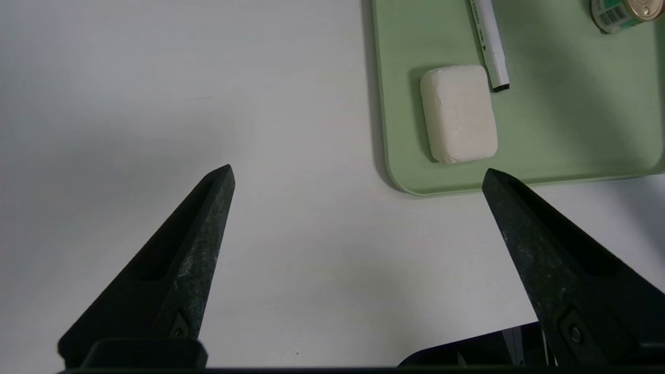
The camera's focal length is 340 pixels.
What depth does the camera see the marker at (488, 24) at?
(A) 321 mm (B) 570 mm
A
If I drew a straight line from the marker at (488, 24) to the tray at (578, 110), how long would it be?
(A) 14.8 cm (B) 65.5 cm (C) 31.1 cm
A
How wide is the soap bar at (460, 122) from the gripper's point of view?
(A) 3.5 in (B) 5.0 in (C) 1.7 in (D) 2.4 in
D
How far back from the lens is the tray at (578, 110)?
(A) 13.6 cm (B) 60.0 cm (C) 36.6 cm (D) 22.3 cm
C
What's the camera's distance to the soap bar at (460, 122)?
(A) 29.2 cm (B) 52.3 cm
A
